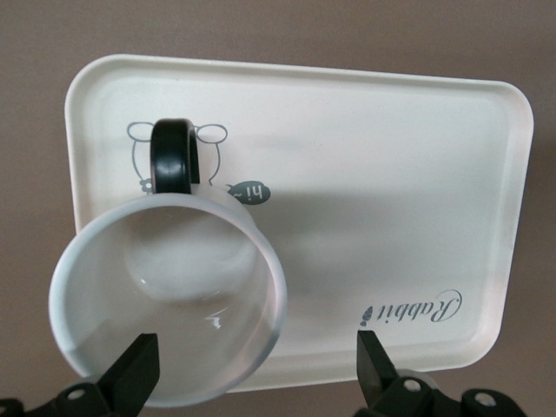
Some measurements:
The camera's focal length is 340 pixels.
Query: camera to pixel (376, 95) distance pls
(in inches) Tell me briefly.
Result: About 8.8 in from the camera.
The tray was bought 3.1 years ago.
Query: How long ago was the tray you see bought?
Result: The tray was bought 3.1 years ago.
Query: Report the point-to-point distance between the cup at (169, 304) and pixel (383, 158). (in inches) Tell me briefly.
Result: Somewhere around 6.9 in.
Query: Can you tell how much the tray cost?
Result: No, I can't tell the tray's price from this photo.
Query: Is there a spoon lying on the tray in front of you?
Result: No, there isn't.
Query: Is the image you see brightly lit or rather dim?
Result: Rather dim
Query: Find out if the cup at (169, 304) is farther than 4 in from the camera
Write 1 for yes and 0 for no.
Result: 1
